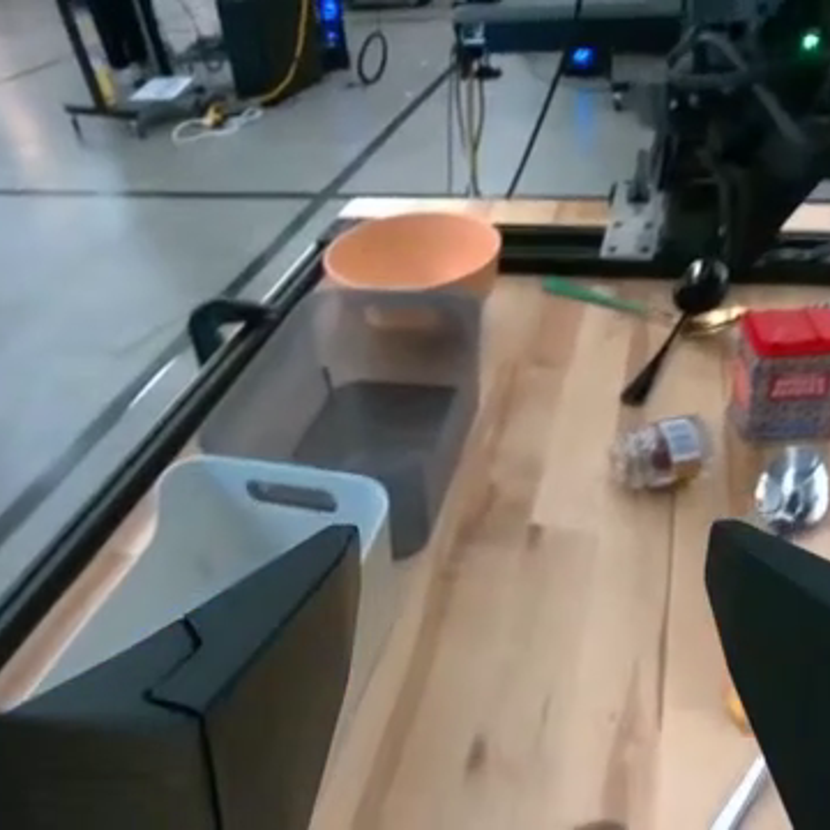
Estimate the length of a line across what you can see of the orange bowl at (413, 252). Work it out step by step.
Real size ~ 14.7 cm
Opposite edges: (331, 245), (497, 258)
Size in pixels = sqrt((497 - 331)**2 + (258 - 245)**2) = 167 px
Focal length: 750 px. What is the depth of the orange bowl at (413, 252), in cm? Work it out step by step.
Distance = focal length * real size / size in pixels = 750 * 14.7 / 167 = 66.0 cm
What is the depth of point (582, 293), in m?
0.691
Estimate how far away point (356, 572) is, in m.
0.102
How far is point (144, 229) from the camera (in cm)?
331.1
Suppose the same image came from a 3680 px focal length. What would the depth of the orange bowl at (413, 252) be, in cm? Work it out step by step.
Distance = focal length * real size / size in pixels = 3680 * 14.7 / 167 = 323.9 cm
